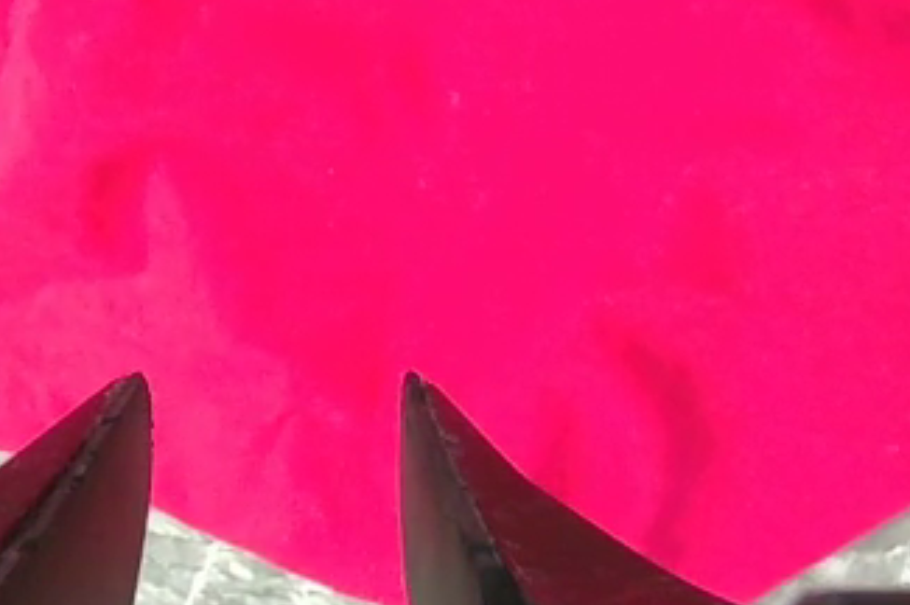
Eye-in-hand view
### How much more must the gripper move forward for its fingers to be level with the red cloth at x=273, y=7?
approximately 0.137 meters

